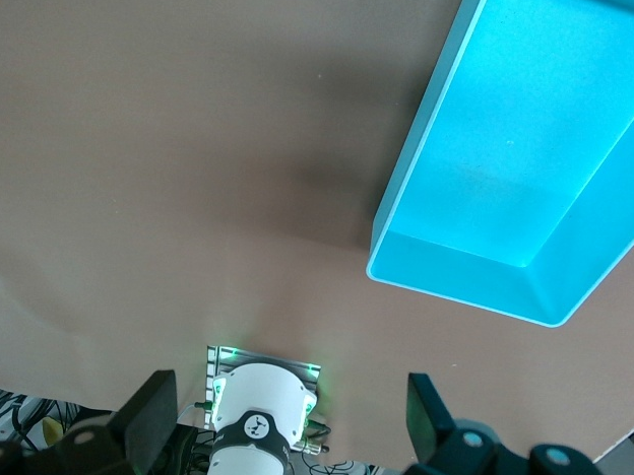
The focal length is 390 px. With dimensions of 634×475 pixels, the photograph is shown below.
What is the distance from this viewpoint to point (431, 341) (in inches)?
24.36

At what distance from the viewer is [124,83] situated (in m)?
0.443

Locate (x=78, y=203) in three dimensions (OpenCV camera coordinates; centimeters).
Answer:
(-32.4, -4.6, 53.5)

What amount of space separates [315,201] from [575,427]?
64.9 centimetres

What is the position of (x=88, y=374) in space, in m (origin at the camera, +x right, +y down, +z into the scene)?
(-0.434, 0.260, 0.745)

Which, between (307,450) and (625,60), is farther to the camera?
(307,450)

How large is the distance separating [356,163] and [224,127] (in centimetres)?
16.1

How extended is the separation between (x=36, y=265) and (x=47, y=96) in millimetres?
279

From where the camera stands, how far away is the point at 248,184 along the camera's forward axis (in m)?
0.497

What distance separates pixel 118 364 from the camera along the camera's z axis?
2.366ft

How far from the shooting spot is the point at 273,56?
1.356ft

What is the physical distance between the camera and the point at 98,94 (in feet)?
1.483

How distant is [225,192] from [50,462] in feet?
1.391

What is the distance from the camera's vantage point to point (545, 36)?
37.9cm

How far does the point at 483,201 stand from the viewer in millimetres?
479

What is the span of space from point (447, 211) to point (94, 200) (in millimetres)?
465

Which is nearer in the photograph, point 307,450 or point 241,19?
point 241,19

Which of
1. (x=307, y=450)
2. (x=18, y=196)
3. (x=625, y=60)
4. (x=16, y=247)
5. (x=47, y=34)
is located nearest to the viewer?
(x=625, y=60)

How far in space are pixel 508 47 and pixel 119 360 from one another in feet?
2.507

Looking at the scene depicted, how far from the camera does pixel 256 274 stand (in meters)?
0.576

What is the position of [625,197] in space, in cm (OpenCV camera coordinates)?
(31.7, -4.1, 39.6)

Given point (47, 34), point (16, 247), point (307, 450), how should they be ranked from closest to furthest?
1. point (47, 34)
2. point (16, 247)
3. point (307, 450)
